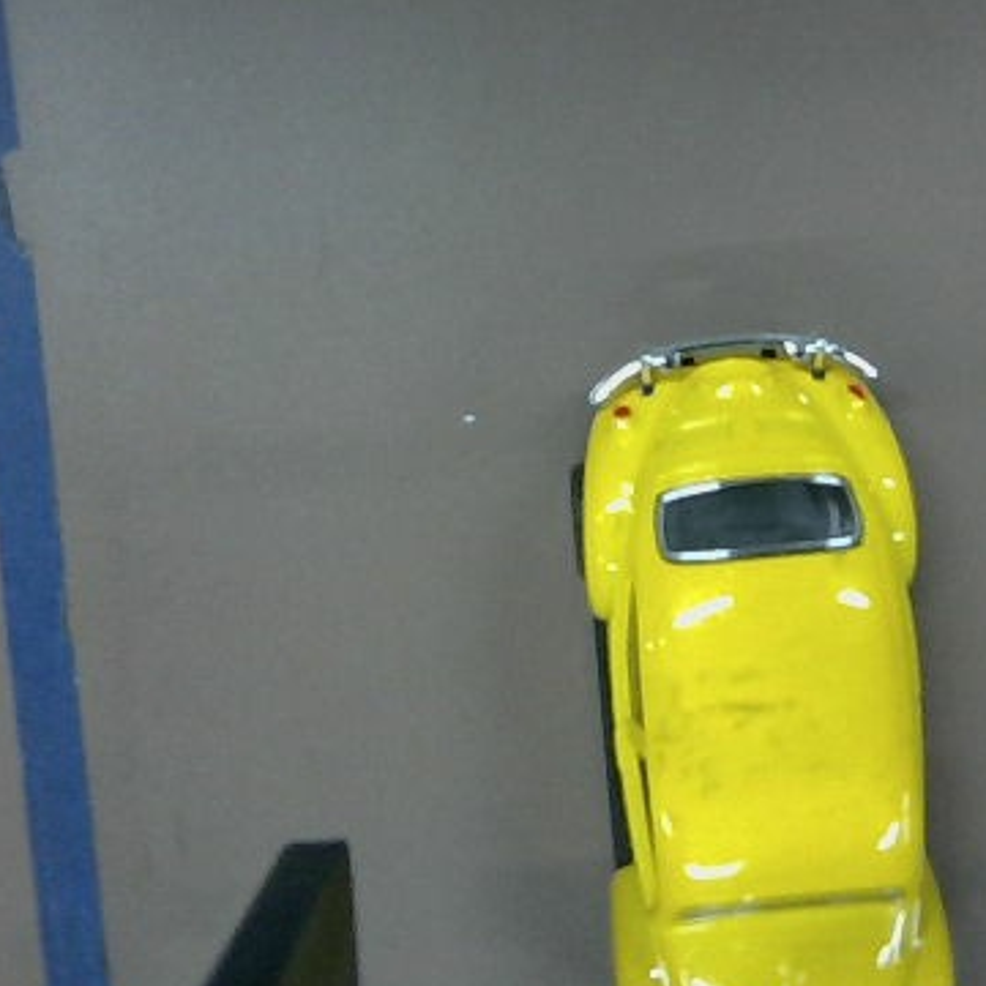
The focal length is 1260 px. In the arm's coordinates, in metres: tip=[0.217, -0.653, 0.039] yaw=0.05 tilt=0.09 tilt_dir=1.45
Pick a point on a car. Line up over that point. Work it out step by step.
Car: at (747, 514)
Going straight down, the gripper lands at: (727, 859)
Error right in the picture ≈ 0.003 m
Error up in the picture ≈ 0.045 m
Picture right, in the arm's axes = (cos(yaw), sin(yaw)) = (cos(0.05), sin(0.05)) = (0.999, 0.050)
Picture up, in the arm's axes = (-sin(yaw), cos(yaw)) = (-0.050, 0.999)
Move = error right · picture right + error up · picture up = 0.003 · (0.999, 0.050) + 0.045 · (-0.050, 0.999) = (0.001, 0.045) m
New position = tip + move = (0.217, -0.653) + (0.001, 0.045) = (0.218, -0.608) m
Distance to move = √(0.001² + 0.045²) = 0.045 m
Lined up to begin with (within 0.02 m)? 0.045 ≥ 0.02, so no
